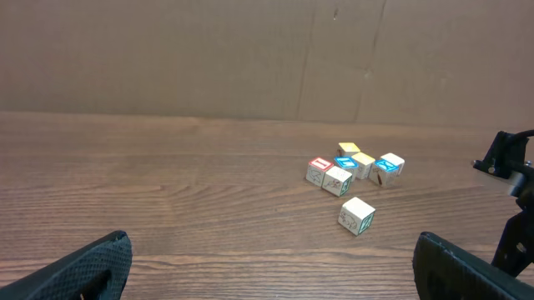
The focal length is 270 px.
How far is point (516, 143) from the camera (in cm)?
23.6
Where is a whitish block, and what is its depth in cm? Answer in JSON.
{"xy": [356, 215], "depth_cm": 32.7}
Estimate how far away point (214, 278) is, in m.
0.268
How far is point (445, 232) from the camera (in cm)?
35.3
